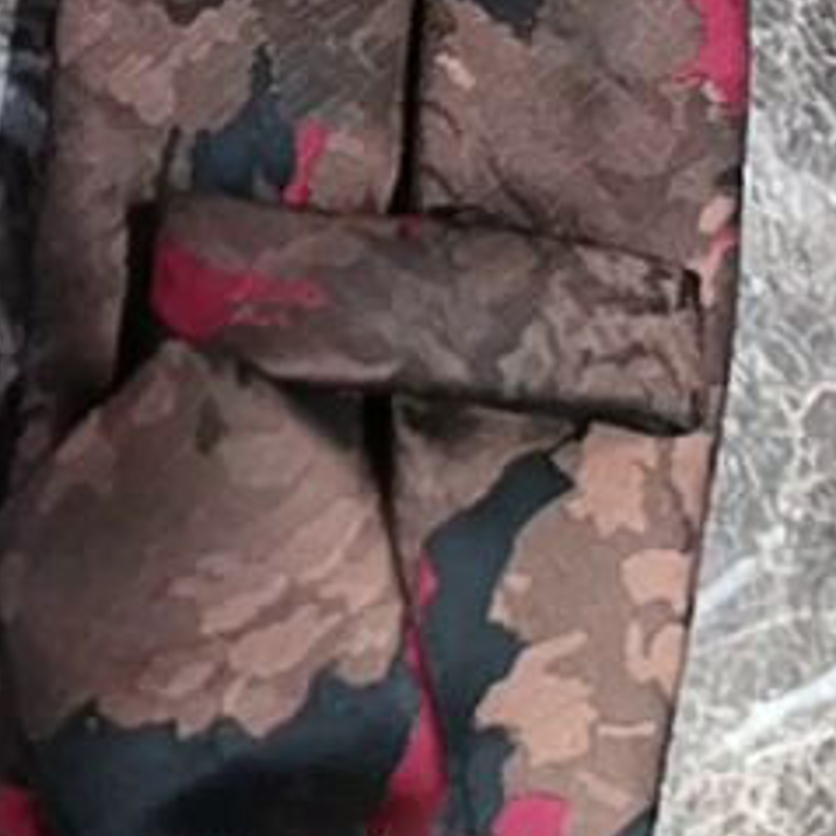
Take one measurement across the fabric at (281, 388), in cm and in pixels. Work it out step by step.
Real size: about 5.8 cm
Edge pixels: (19, 371), (713, 417)
Size in pixels = sqrt((713 - 19)^2 + (417 - 371)^2) = 696 px
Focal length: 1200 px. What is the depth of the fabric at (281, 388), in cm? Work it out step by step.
Depth = focal length * real size / size in pixels = 1200 * 5.8 / 696 = 10.0 cm
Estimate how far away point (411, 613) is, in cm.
9.5
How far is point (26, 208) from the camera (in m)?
0.096
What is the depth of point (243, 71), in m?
0.096
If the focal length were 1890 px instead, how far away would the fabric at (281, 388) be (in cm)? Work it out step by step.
Depth = focal length * real size / size in pixels = 1890 * 5.8 / 696 = 15.8 cm
